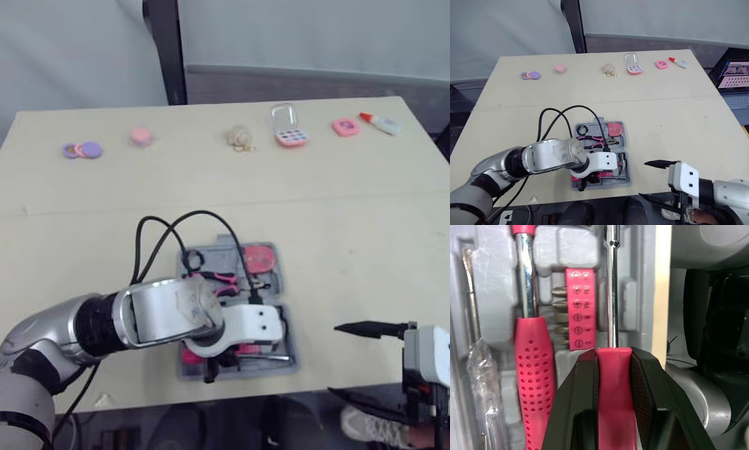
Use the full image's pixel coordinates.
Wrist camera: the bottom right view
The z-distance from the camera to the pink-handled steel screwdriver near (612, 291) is 9.9 cm.
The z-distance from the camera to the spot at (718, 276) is 24.3 cm.
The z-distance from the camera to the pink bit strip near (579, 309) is 10.9 cm.
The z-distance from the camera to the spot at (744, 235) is 19.2 cm.
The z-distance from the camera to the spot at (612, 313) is 9.9 cm.
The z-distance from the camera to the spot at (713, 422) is 22.9 cm.
